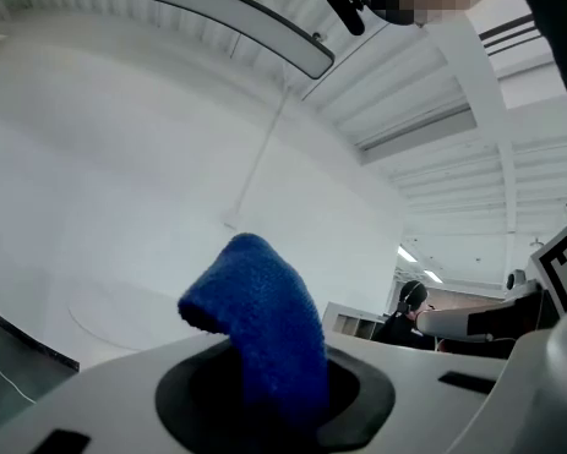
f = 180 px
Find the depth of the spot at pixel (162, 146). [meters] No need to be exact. 0.95 m
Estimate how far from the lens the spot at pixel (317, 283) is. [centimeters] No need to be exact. 146 cm
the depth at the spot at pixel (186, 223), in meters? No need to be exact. 1.01 m
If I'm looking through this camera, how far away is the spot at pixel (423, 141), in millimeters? 1273 mm
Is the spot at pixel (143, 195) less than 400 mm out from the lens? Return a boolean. false
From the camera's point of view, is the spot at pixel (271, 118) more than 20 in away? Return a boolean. true
